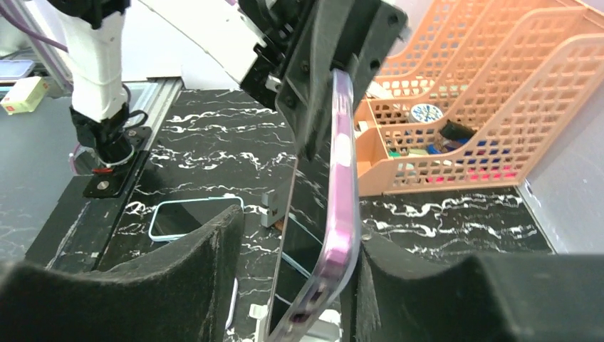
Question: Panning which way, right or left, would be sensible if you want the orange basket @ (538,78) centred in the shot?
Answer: right

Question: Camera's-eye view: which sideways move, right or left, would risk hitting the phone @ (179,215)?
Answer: left

